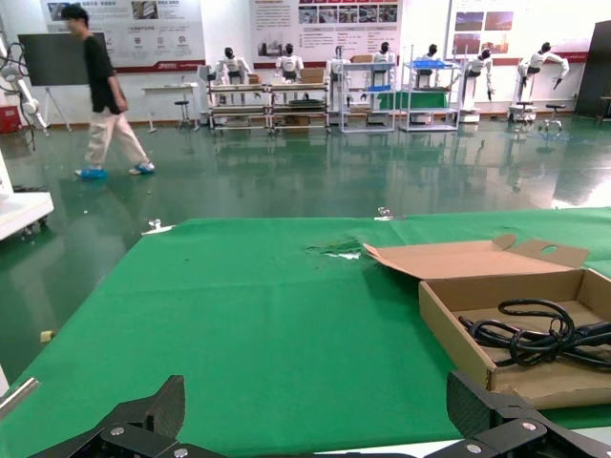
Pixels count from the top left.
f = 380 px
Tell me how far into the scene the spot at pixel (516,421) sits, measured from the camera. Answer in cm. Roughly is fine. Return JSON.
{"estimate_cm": 12}
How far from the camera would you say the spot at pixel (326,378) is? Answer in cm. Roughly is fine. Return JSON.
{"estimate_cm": 44}
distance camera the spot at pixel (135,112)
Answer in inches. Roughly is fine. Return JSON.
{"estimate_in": 237}
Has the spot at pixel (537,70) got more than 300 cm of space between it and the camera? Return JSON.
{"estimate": true}
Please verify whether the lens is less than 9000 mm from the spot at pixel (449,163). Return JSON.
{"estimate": true}
